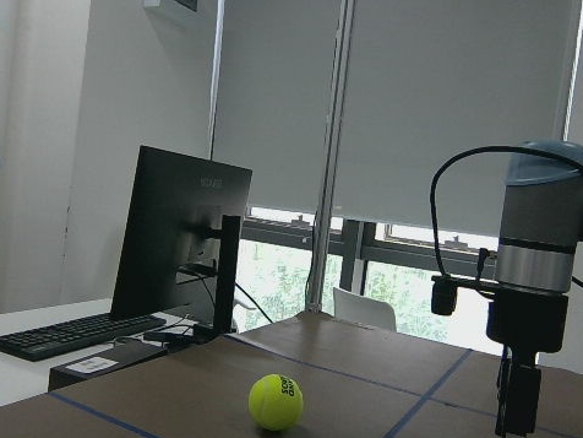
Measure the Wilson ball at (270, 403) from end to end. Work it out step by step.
Actual span: about 6.8 cm
Opposite edges: (248, 403), (303, 403)
Apparent span = 303 - 248 = 55 px
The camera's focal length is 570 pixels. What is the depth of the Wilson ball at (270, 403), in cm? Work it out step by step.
Depth = focal length * actual span / apparent span = 570 * 6.8 / 55 = 70.5 cm
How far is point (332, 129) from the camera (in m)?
1.439
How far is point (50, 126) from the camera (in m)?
2.317
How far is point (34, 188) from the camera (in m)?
2.348
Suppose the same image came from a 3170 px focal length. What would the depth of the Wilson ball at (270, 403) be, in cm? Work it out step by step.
Depth = focal length * actual span / apparent span = 3170 * 6.8 / 55 = 391.9 cm
